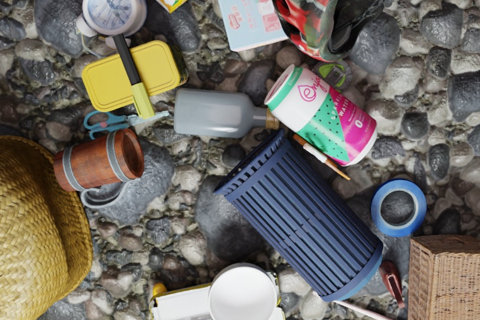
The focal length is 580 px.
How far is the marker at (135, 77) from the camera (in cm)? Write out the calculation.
Edges: (119, 34), (148, 118)
True size across the view ≈ 12.5 cm
Size in the image = √((148 − 119)² + (118 − 34)²) = 89 px
Depth = focal length × true size / size in the image = 580 × 12.5 / 89 = 81.5 cm
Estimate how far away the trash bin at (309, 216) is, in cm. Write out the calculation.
Edges: (244, 158), (368, 281)
True size across the view ≈ 26.6 cm
Size in the image = √((368 − 244)² + (281 − 158)²) = 175 px
Depth = focal length × true size / size in the image = 580 × 26.6 / 175 = 88.2 cm
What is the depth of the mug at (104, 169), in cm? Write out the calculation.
Edges: (58, 183), (143, 153)
True size across the view ≈ 14.0 cm
Size in the image = √((143 − 58)² + (183 − 153)²) = 90 px
Depth = focal length × true size / size in the image = 580 × 14.0 / 90 = 90.2 cm
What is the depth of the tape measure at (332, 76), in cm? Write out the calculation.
Edges: (318, 62), (349, 86)
True size across the view ≈ 6.1 cm
Size in the image = √((349 − 318)² + (86 − 62)²) = 39 px
Depth = focal length × true size / size in the image = 580 × 6.1 / 39 = 90.7 cm
